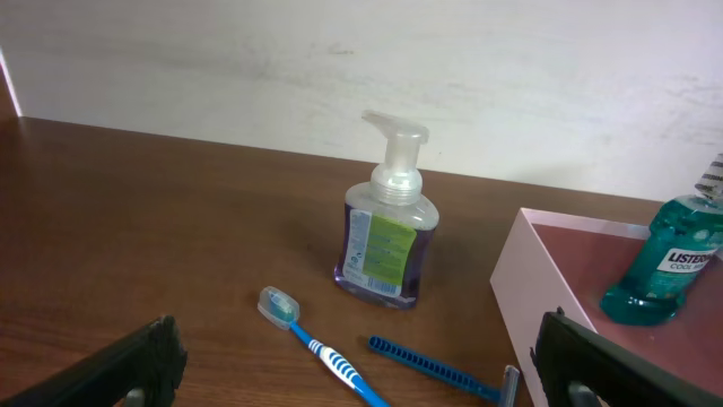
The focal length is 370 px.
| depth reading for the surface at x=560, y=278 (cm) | 26 |
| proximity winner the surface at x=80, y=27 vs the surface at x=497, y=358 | surface at x=497, y=358 |
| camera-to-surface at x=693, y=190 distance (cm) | 65 |
